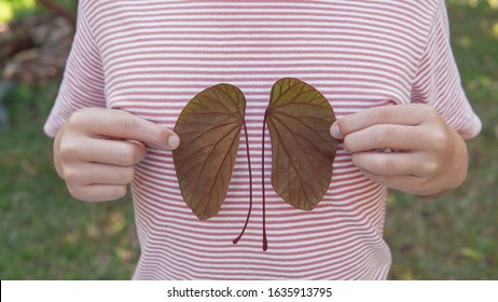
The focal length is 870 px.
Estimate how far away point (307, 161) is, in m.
0.736
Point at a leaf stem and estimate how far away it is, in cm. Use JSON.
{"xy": [262, 182], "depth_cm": 74.1}
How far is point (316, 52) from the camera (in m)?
0.733
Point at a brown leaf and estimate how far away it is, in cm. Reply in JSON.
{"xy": [208, 147], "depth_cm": 73.4}
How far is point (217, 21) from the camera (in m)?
0.735
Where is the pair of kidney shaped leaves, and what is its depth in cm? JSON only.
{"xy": [287, 138], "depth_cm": 73.1}
